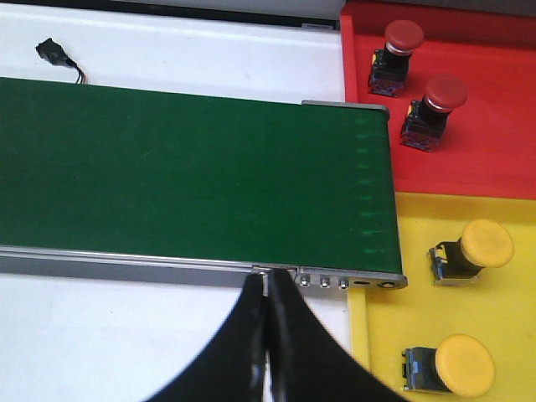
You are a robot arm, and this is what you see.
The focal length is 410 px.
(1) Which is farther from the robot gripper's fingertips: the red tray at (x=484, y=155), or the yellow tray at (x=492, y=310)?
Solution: The red tray.
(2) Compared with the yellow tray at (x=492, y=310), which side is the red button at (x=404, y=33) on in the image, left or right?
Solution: Left.
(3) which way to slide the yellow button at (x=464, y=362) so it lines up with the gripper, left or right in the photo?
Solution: Left.
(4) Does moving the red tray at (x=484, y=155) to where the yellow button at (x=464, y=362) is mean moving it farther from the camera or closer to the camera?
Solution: Closer.
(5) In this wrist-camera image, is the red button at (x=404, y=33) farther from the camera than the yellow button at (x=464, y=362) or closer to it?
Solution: Farther.
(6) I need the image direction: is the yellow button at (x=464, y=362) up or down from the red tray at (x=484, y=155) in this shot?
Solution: Down.
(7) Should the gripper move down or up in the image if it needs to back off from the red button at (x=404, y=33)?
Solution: Down.
